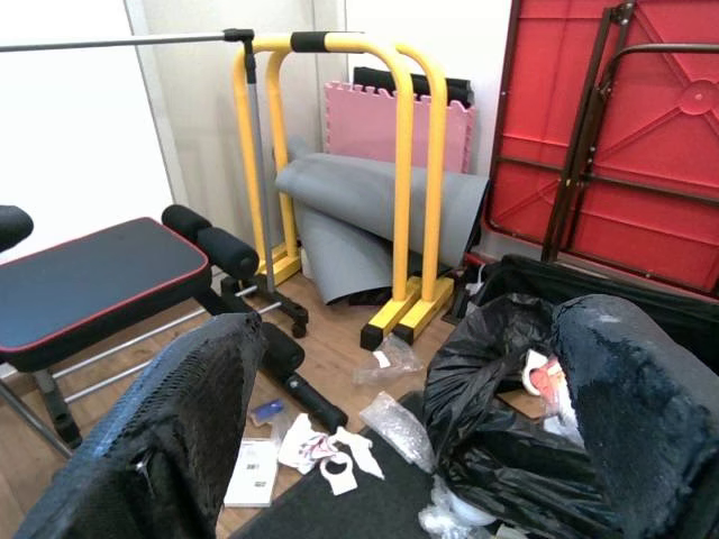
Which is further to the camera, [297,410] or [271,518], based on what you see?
[297,410]

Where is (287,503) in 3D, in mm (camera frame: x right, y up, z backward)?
(-135, -437, -827)

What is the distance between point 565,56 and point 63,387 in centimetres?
137.6

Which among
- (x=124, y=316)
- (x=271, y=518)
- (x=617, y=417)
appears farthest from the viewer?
(x=271, y=518)

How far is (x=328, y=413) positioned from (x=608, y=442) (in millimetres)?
921

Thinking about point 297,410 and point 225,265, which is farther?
point 297,410

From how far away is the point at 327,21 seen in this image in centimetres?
145.7

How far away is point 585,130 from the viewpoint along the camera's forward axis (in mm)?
1004

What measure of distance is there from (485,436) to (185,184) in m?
1.03

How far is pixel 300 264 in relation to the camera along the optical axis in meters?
1.49

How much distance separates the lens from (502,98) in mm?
1131

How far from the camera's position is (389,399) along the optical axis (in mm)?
1009

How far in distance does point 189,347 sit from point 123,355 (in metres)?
1.27

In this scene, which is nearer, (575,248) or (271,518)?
(271,518)

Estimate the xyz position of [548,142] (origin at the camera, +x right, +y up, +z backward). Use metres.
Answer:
(0.456, 0.298, -1.099)

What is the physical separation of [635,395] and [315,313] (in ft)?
4.07

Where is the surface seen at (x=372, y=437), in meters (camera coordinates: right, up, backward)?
(0.024, -0.357, -0.937)

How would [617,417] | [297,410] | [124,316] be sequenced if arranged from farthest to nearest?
[297,410], [124,316], [617,417]

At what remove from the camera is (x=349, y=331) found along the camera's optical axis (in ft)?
4.01

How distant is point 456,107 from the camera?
1.22 m

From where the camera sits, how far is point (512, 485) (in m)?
0.73

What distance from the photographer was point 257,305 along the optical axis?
1.28 m

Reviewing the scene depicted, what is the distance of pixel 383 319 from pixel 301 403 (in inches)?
12.33
